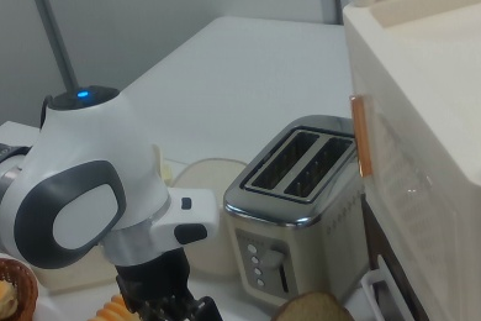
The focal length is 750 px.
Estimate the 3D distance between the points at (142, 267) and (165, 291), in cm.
3.9
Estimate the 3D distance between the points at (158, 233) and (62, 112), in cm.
15.6
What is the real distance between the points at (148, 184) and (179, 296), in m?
0.137
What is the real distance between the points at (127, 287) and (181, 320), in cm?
7.3
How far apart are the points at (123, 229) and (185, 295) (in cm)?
11.8
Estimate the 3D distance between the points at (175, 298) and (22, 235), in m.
0.210
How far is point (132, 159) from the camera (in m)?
0.707
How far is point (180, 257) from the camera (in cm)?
78.7
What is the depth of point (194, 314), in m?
0.770
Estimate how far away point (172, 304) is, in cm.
79.8
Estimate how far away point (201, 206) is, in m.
0.758
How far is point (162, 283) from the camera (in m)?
0.775
